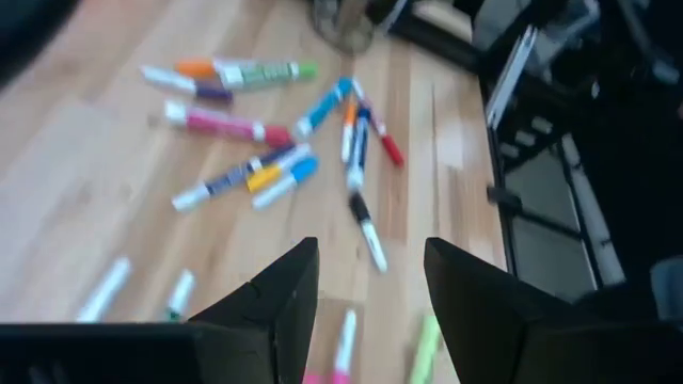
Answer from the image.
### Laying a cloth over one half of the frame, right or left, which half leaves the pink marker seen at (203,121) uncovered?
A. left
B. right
B. right

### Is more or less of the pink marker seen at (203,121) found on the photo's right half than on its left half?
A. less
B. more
A. less

